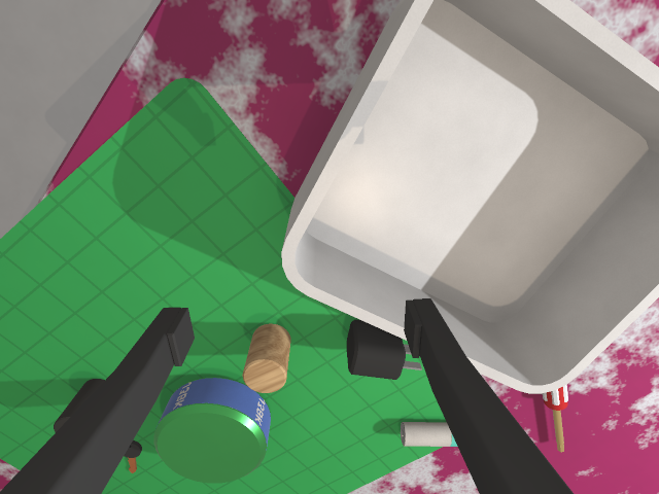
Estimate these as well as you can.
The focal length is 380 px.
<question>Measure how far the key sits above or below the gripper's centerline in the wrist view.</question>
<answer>0.232 metres down</answer>
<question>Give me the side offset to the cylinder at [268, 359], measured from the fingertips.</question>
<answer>0.027 metres to the left</answer>
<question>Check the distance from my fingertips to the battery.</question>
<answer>0.245 metres</answer>
